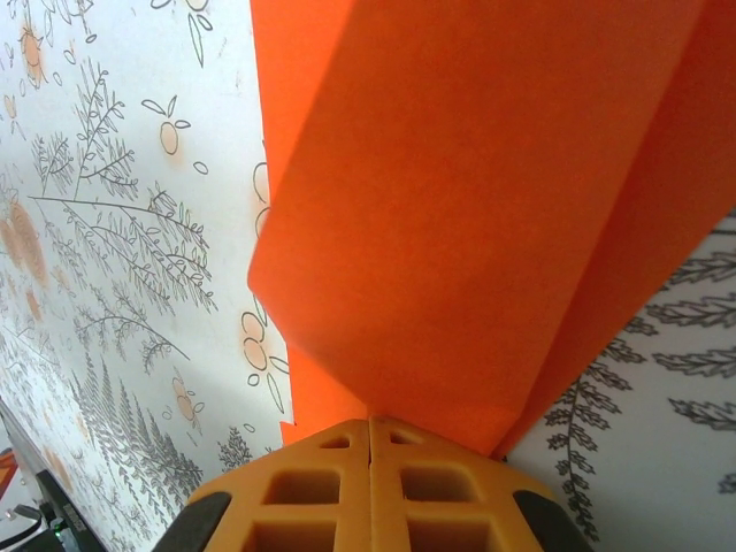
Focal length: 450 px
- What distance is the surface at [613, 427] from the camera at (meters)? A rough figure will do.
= 0.06
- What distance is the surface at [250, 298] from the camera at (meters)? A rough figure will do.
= 0.11
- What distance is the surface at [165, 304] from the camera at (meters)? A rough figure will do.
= 0.15
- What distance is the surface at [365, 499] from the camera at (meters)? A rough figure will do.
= 0.06
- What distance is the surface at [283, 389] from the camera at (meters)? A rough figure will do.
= 0.11
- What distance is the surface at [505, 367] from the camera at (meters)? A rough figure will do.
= 0.07
